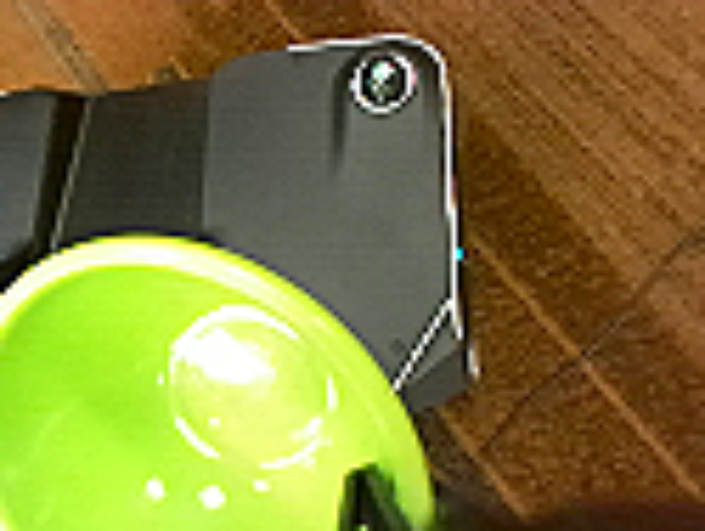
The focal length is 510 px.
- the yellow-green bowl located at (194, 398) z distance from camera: 16.2 cm
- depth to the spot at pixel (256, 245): 45.1 cm
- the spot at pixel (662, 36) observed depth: 69.4 cm
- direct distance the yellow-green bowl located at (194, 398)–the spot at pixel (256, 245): 29.8 cm
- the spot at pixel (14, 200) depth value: 52.0 cm
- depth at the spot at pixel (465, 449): 68.4 cm
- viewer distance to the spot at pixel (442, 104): 43.8 cm
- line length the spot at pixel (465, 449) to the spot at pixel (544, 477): 10.0 cm
